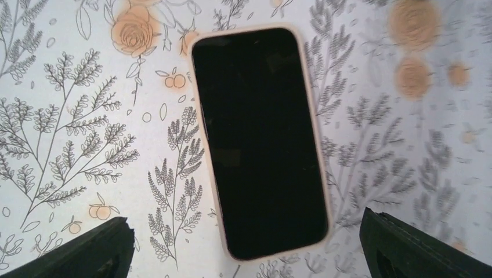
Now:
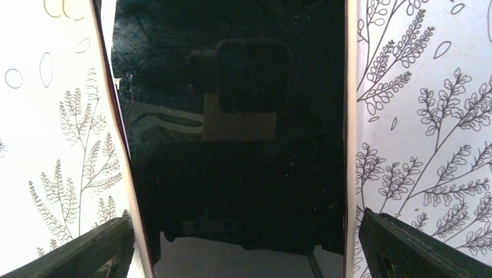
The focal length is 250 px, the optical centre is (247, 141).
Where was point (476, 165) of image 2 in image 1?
[384, 144]
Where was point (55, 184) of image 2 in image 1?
[162, 173]
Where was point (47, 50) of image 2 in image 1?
[164, 102]
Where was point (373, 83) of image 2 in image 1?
[323, 105]
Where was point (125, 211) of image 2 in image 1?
[200, 186]
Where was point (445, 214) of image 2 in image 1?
[376, 173]
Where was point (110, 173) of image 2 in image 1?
[192, 164]
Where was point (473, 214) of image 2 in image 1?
[391, 172]
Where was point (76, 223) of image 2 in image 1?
[172, 196]
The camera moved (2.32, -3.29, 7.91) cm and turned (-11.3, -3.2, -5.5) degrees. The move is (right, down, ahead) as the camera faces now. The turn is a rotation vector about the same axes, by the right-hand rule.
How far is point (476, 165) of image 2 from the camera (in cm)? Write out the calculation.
Match in image 1: (384, 144)
Lens distortion: small
Without the rotation = (384, 144) rotated by (11.3, 3.2, 5.5) degrees = (406, 108)
Shift in x = 406 - 476 = -70 px
Pixels from centre = 406 - 247 = 159 px
Depth = (focal length * move right - pixels from centre * move ahead) / shift = (250 * 2.32 - 159 * 7.91) / (-70) = (580 - 1257.69) / (-70) = -677.69 / (-70) = 9.7 cm
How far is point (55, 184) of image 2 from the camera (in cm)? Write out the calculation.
Match in image 1: (162, 173)
Lens distortion: small
Without the rotation = (162, 173) rotated by (11.3, 3.2, 5.5) degrees = (177, 116)
Shift in x = 177 - 55 = 122 px
Pixels from centre = 177 - 247 = -70 px
Depth = (focal length * move right - pixels from centre * move ahead) / shift = (250 * 2.32 - (-70) * 7.91) / 122 = (580 - (-553.7)) / 122 = 1133.7 / 122 = 9.3 cm
